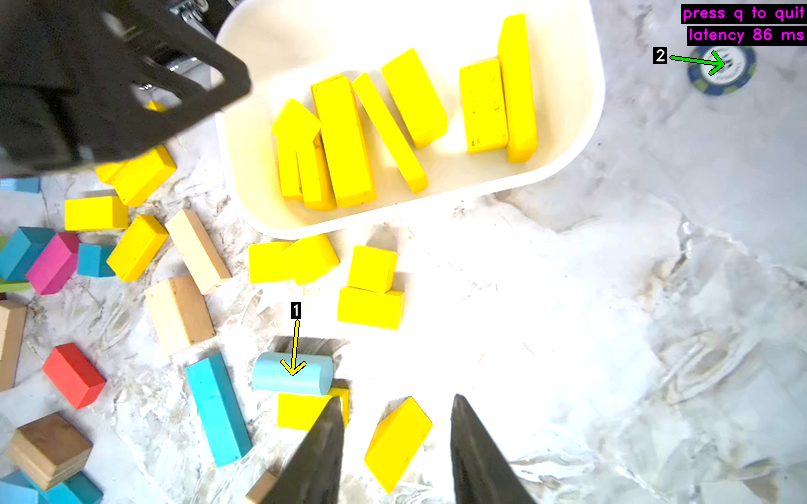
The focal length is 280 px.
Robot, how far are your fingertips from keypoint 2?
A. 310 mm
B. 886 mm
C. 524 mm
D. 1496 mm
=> A
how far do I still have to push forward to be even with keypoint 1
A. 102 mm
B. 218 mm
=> A
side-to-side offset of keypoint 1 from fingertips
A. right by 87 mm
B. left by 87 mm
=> B
